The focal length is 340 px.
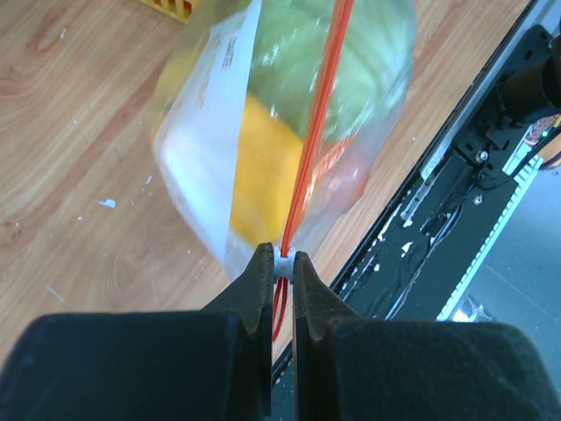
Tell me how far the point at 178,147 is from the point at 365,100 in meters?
0.087

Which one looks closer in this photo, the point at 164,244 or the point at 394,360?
the point at 394,360

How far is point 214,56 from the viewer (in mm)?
150

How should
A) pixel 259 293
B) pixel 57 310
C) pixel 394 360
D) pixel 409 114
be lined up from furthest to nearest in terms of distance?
pixel 409 114
pixel 57 310
pixel 259 293
pixel 394 360

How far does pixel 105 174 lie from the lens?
0.318m

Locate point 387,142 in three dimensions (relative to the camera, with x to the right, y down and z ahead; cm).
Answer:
(11.4, -7.9, 38.3)

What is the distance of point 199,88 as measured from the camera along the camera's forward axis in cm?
15.2

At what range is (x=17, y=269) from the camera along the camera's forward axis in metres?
0.302

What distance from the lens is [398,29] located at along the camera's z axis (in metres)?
0.159

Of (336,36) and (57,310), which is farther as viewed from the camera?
(57,310)

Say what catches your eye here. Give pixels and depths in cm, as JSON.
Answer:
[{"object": "yellow pepper", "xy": [259, 167], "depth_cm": 14.8}, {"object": "zipper", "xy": [314, 132], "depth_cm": 13.1}, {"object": "whitish label", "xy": [203, 158], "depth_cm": 15.3}]

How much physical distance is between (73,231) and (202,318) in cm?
33.5

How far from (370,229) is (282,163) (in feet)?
0.833

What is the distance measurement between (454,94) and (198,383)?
0.454 meters

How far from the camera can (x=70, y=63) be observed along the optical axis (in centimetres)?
31.1

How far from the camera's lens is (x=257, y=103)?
146mm

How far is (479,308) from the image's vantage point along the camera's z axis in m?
0.407

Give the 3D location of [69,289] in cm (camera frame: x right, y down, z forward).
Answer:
(-19.9, 7.0, 31.1)
